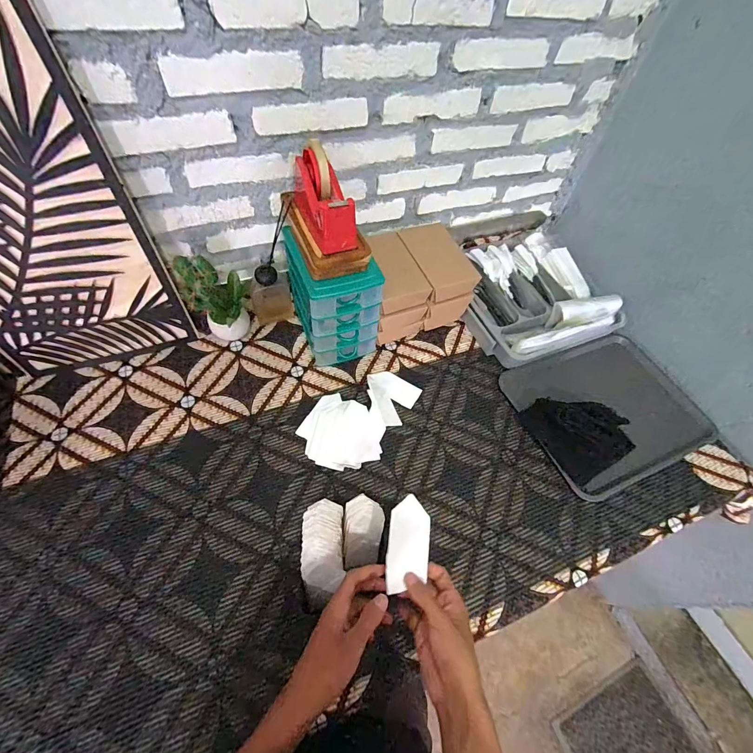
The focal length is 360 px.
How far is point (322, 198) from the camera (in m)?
0.547
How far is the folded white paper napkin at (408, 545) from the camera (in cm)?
42.2
